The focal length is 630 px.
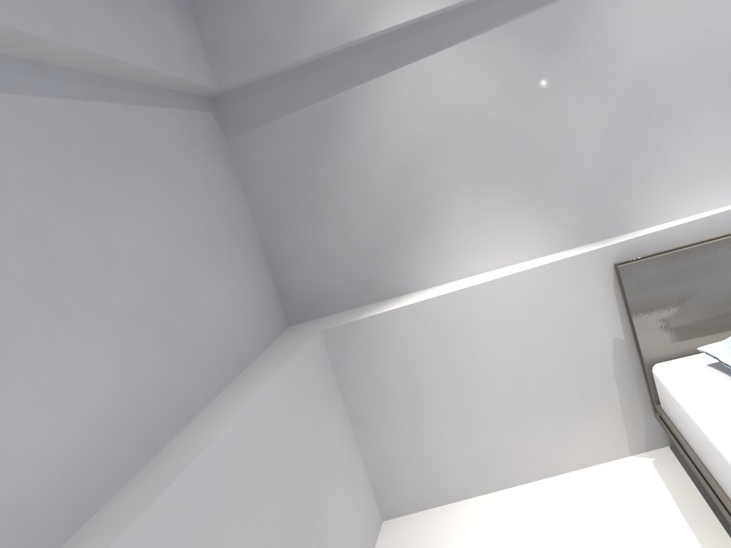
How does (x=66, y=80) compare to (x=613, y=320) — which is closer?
(x=66, y=80)

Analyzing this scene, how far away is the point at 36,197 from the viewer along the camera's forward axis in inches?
60.7

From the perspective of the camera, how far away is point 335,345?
8.77 feet

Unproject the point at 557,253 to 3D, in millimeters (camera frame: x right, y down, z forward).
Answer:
(822, -87, 2705)

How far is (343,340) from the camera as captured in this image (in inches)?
105

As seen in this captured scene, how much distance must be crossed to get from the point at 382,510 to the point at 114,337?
1.58 metres

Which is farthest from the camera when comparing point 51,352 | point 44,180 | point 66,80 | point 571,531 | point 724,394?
point 571,531

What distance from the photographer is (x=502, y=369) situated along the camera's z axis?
2653 millimetres

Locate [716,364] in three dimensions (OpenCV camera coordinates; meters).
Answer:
(1.27, 0.33, 2.30)

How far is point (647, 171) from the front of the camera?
260 centimetres

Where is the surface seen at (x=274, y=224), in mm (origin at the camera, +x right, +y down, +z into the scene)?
(-417, -227, 2902)

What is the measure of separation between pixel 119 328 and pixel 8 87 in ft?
2.17

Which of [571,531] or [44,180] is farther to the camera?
[571,531]

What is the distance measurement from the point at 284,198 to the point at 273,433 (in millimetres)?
1207

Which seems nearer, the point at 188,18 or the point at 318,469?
the point at 318,469

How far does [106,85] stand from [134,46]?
15cm

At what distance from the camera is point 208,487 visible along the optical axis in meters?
1.62

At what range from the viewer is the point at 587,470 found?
268 centimetres

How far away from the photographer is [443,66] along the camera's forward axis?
8.71ft

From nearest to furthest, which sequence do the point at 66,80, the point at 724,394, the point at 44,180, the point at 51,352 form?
the point at 51,352 → the point at 44,180 → the point at 66,80 → the point at 724,394

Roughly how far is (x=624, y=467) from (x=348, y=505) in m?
1.15

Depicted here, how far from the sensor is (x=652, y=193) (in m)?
2.62

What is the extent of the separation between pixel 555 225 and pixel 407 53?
3.15 feet
